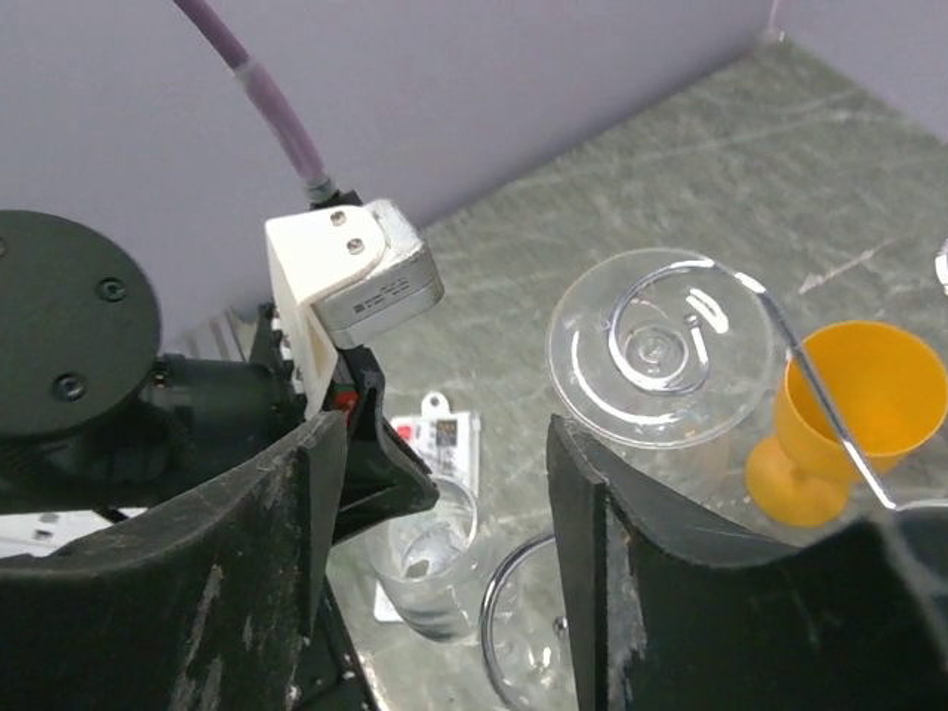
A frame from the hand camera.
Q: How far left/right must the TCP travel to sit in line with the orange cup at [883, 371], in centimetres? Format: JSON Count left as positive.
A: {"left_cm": -25.6}
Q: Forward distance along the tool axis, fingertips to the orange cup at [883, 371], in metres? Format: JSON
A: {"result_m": 0.159}
